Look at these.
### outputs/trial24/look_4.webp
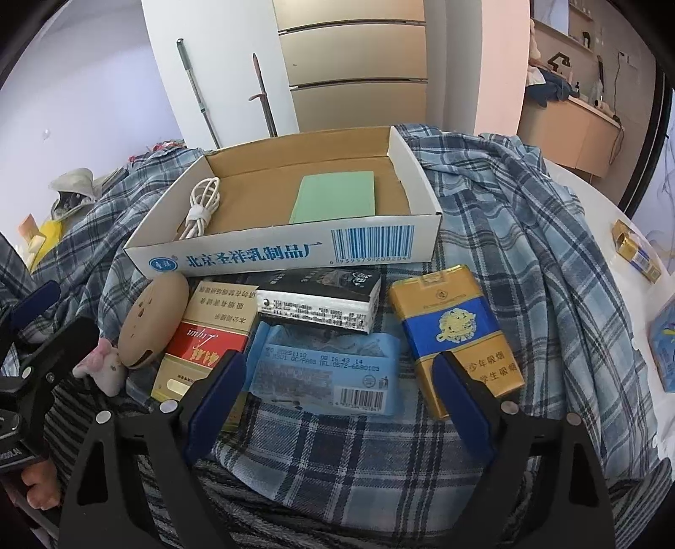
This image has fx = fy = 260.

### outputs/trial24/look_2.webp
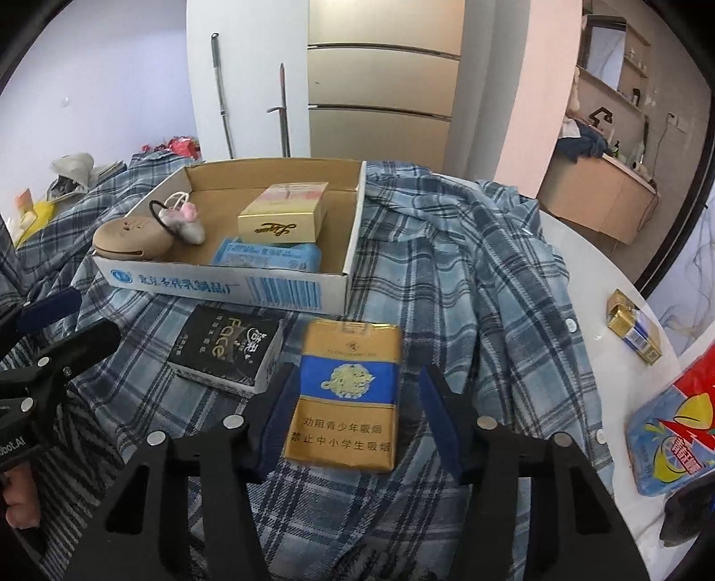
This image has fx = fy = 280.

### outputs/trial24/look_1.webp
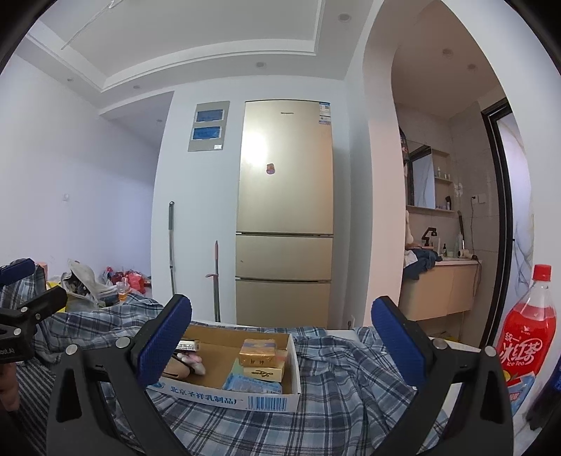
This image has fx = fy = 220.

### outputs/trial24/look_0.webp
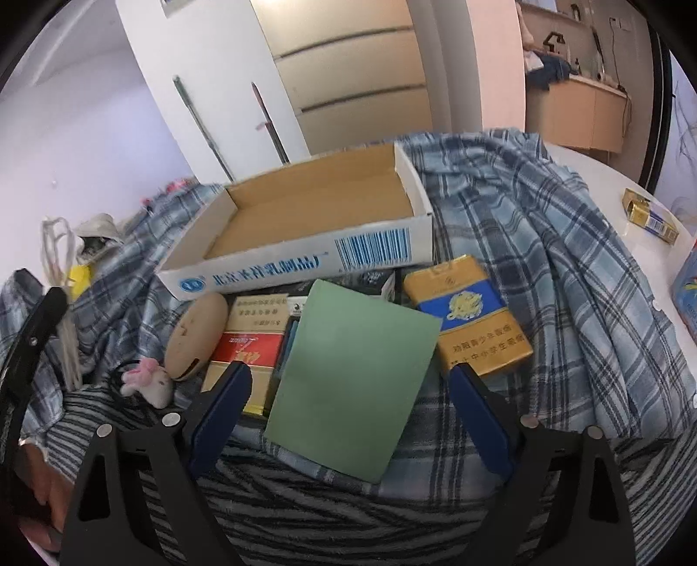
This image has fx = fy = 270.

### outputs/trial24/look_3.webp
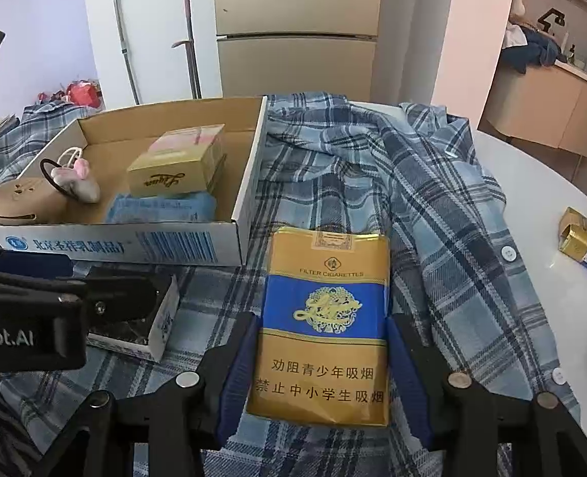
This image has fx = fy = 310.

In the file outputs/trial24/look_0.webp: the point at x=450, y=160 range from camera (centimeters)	27.9
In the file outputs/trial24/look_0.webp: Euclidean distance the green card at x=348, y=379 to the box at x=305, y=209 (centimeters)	22.5
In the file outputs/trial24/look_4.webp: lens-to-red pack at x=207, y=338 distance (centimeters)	13.6
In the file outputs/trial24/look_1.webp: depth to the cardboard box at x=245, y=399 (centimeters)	21.1
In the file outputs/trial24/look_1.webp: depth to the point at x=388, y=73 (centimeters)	110.8
